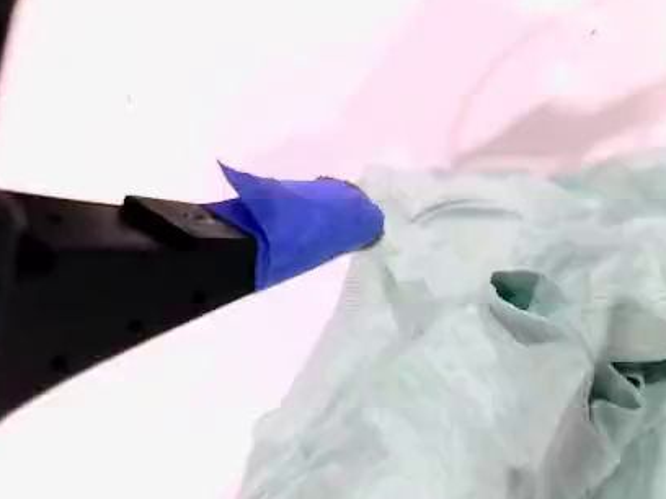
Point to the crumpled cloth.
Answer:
[531,351]

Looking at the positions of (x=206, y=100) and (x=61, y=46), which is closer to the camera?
(x=206, y=100)

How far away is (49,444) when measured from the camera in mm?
280

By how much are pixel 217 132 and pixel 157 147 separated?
38 millimetres

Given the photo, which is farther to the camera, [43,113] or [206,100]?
[43,113]

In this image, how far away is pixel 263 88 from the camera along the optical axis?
256 mm

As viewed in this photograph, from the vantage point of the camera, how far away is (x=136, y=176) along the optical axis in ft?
0.98

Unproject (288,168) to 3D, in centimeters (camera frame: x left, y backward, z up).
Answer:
(1.4, -23.4, 2.9)

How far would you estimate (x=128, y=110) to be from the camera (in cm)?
32.4

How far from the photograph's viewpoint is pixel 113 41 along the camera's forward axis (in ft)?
1.17

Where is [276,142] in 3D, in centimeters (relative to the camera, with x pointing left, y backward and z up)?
(1.8, -24.2, 4.0)

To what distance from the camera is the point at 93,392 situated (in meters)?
0.27

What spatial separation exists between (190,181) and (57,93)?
15.1 centimetres

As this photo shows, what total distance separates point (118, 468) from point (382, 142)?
0.14 meters

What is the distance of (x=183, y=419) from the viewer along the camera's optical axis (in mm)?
230

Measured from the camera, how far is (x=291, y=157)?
0.23m

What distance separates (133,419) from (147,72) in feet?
0.54
